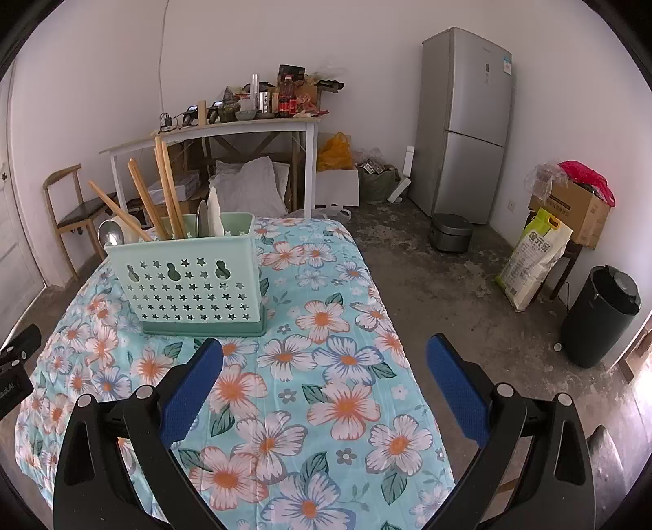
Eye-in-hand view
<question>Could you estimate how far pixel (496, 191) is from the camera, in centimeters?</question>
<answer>173.9 centimeters</answer>
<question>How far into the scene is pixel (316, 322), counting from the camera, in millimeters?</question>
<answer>314 millimeters</answer>
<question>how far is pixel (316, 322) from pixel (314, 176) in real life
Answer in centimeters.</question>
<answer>118.2 centimeters</answer>
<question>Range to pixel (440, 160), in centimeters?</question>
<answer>161.1 centimeters</answer>
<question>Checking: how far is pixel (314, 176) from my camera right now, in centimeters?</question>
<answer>133.9 centimeters</answer>
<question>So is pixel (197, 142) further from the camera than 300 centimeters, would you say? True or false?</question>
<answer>false</answer>
